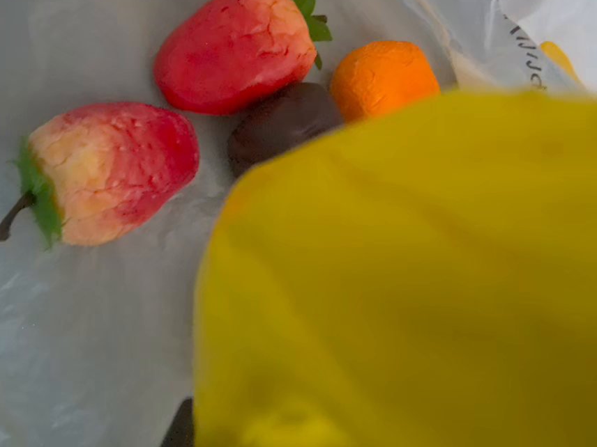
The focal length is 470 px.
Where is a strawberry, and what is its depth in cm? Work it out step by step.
Pixel: (108, 161)
Endpoints: (19, 172), (194, 175)
Size in pixels = √((194 - 19)² + (175 - 172)²) = 175 px
Actual size ≈ 6.6 cm
Depth = focal length · actual size / size in pixels = 470 · 6.6 / 175 = 17.7 cm
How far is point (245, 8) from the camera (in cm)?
20.6
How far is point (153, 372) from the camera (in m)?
0.207
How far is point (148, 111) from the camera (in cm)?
19.5
